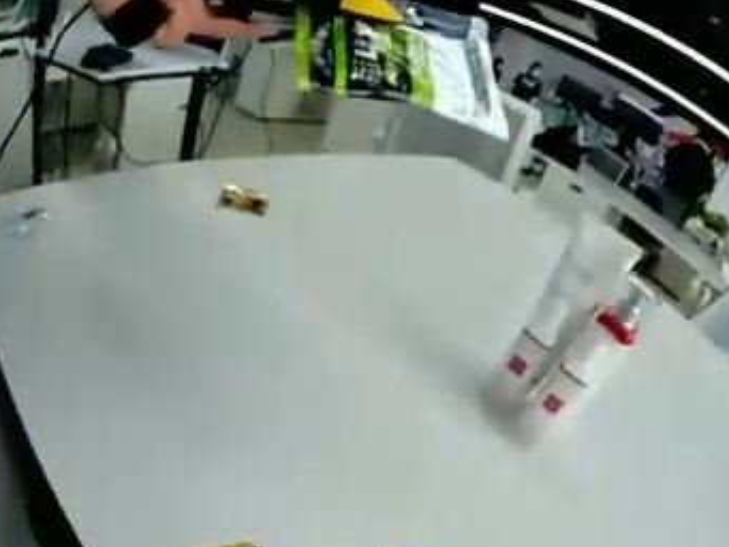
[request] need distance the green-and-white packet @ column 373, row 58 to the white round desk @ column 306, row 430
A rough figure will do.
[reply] 0.26 meters.
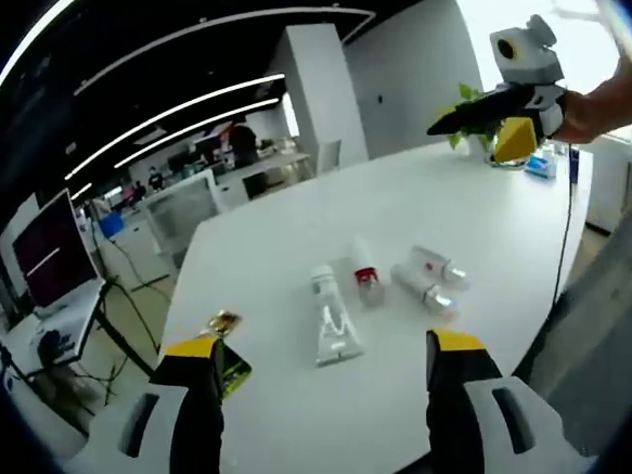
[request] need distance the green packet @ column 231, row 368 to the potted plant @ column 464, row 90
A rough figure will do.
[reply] 1.34 meters.
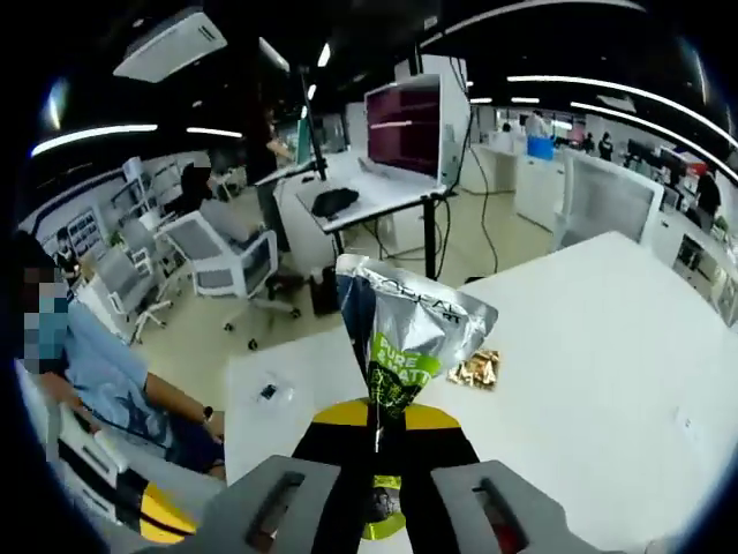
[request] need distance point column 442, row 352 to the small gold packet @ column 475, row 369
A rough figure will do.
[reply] 0.20 meters.
